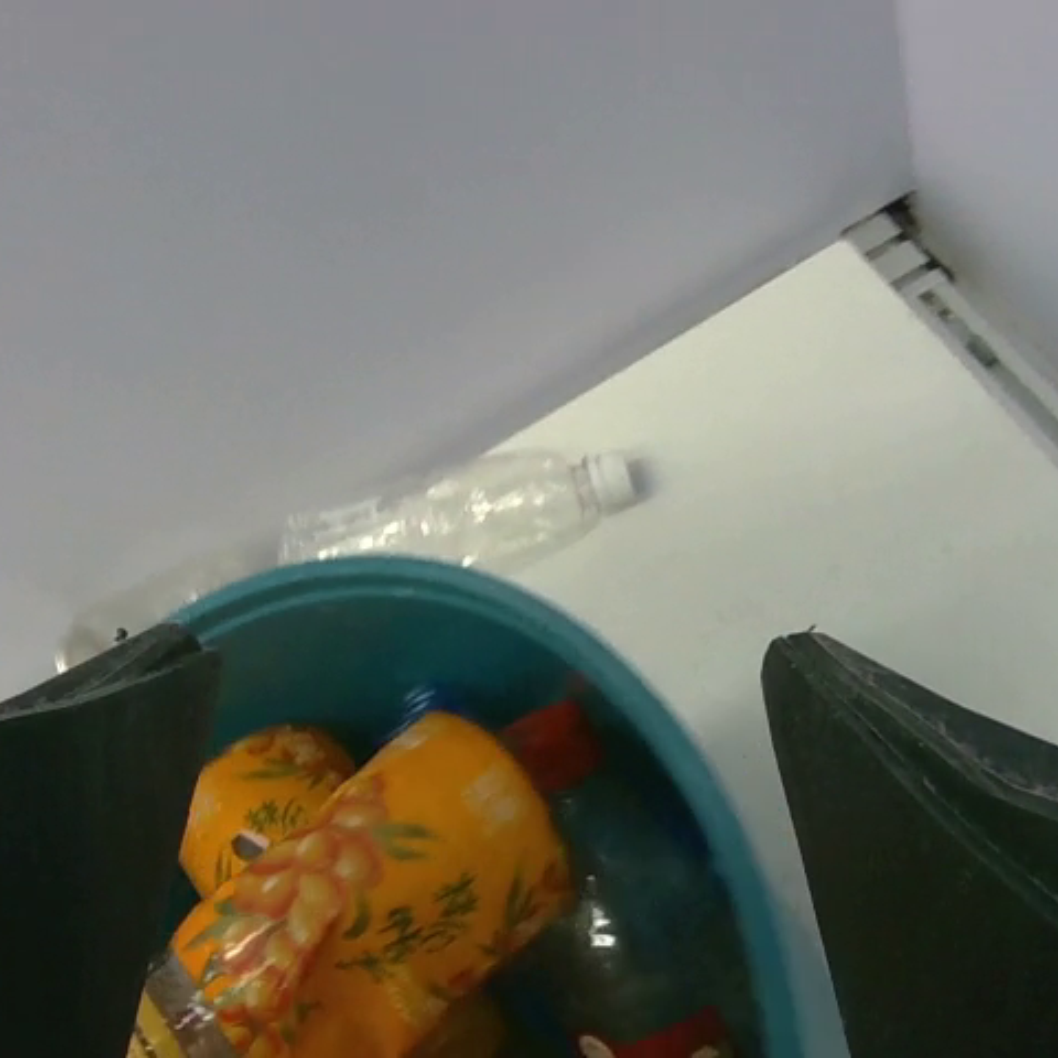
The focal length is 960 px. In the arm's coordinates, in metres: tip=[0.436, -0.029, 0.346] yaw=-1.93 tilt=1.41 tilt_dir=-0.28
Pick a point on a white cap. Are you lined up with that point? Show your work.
White cap: pixel (607, 468)
Spot straight below the gripper: (681, 805)
Offset right in the image: about -0.078 m
Offset up in the image: about 0.247 m
Image right, in the arm's axes = (cos(yaw), sin(yaw)) = (cos(-1.93), sin(-1.93)) = (-0.352, -0.936)
Image up, in the arm's axes = (-sin(yaw), cos(yaw)) = (0.936, -0.352)
Move = offset right * image right + offset up * image up = -0.078 * (-0.352, -0.936) + 0.247 * (0.936, -0.352) = (0.259, -0.014) m
New position = tip + move = (0.436, -0.029) + (0.259, -0.014) = (0.695, -0.043) m
Length of the move = sqrt(0.259^2 + (-0.014)^2) = 0.259 m
Lined up (within 0.02 m)? 0.259 >= 0.02, so no
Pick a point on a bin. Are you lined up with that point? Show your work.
Bin: pixel (336, 633)
Spot straight below the gripper: (681, 805)
Offset right in the image: about -0.095 m
Offset up in the image: about 0.056 m
Image right, in the arm's axes = (cos(yaw), sin(yaw)) = (cos(-1.93), sin(-1.93)) = (-0.352, -0.936)
Image up, in the arm's axes = (-sin(yaw), cos(yaw)) = (0.936, -0.352)
Move = offset right * image right + offset up * image up = -0.095 * (-0.352, -0.936) + 0.056 * (0.936, -0.352) = (0.086, 0.069) m
New position = tip + move = (0.436, -0.029) + (0.086, 0.069) = (0.522, 0.040) m
Length of the move = sqrt(0.086^2 + 0.069^2) = 0.110 m
Lined up (within 0.02 m)? 0.110 >= 0.02, so no
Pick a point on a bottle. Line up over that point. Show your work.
Bottle: pixel (633, 968)
Spot straight below the gripper: (681, 805)
Offset right in the image: about -0.015 m
Offset up in the image: about -0.038 m
Image right, in the arm's axes = (cos(yaw), sin(yaw)) = (cos(-1.93), sin(-1.93)) = (-0.352, -0.936)
Image up, in the arm's axes = (-sin(yaw), cos(yaw)) = (0.936, -0.352)
Move = offset right * image right + offset up * image up = -0.015 * (-0.352, -0.936) + (-0.038) * (0.936, -0.352) = (-0.030, 0.027) m
New position = tip + move = (0.436, -0.029) + (-0.030, 0.027) = (0.406, -0.002) m
Length of the move = sqrt((-0.030)^2 + 0.027^2) = 0.040 m
Lined up before the move (within 0.02 m)? 0.040 >= 0.02, so no
